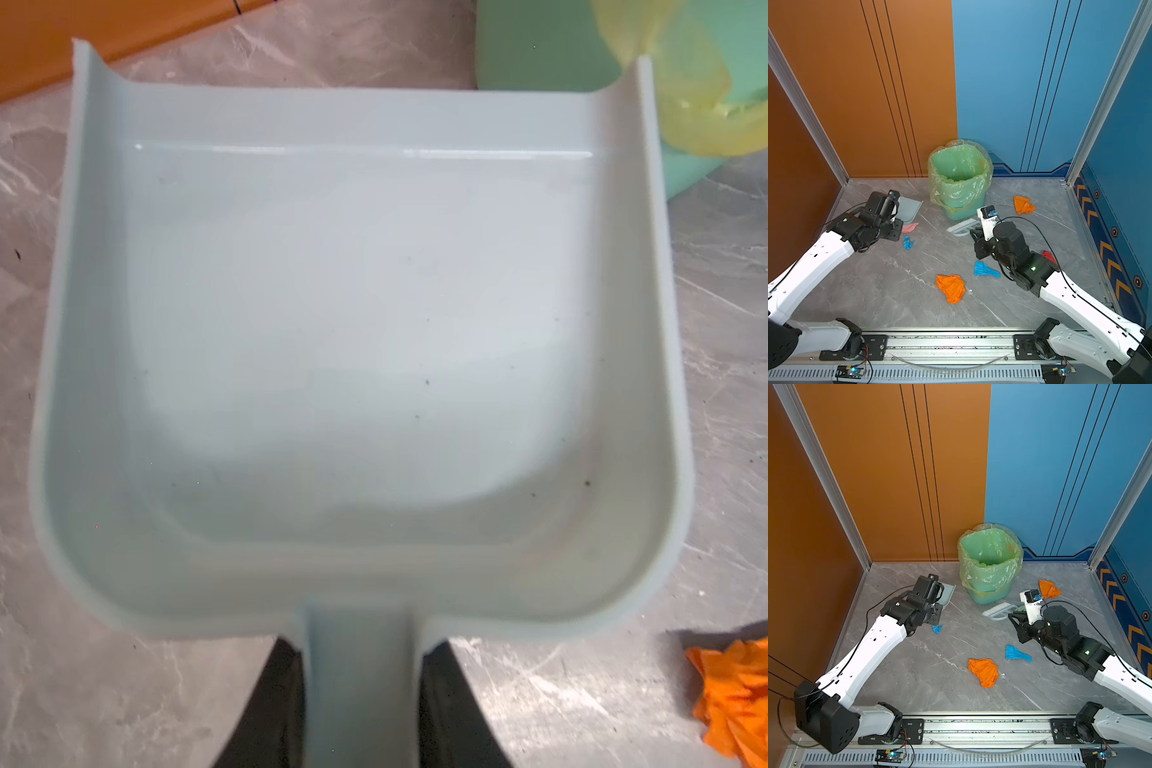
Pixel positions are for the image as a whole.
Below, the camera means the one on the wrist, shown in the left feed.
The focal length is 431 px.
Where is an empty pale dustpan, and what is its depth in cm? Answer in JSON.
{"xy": [361, 333], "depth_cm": 10.2}
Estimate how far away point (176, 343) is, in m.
0.100
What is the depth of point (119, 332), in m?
0.097
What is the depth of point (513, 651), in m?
0.268
